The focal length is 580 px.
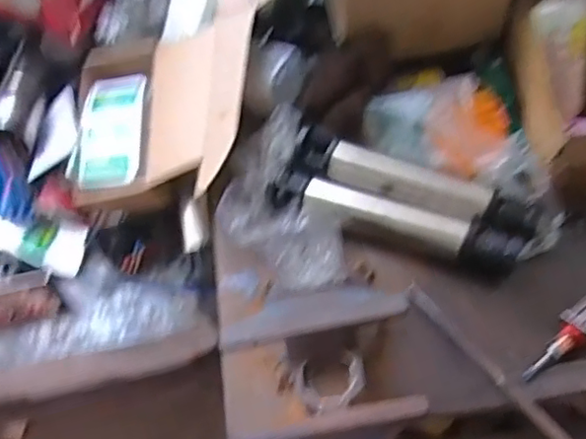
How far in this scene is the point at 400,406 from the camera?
0.559 m

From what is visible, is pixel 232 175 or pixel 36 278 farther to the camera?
pixel 36 278

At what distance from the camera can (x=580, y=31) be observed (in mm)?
813

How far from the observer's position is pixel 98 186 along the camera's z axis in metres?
0.993

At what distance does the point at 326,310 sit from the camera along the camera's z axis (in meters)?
0.633

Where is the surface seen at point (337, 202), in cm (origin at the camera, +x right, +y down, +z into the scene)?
(7.0, -1.9, 86.2)

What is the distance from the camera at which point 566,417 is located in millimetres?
1210

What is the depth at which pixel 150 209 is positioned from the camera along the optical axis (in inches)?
39.14

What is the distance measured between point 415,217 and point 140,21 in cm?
57.1

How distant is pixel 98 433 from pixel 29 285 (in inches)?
39.29

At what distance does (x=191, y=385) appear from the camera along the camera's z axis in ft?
4.745

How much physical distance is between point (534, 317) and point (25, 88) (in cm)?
94.8

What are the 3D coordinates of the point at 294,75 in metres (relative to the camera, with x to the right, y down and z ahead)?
(0.010, -0.217, 0.973)

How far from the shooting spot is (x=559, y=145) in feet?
2.450

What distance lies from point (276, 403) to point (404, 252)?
0.939 feet

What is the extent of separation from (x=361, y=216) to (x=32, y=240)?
0.590 meters

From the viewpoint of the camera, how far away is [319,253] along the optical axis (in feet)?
2.315

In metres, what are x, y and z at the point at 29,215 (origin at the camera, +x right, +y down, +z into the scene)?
(-0.443, 0.007, 1.078)

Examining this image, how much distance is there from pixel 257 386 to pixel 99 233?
0.413 meters
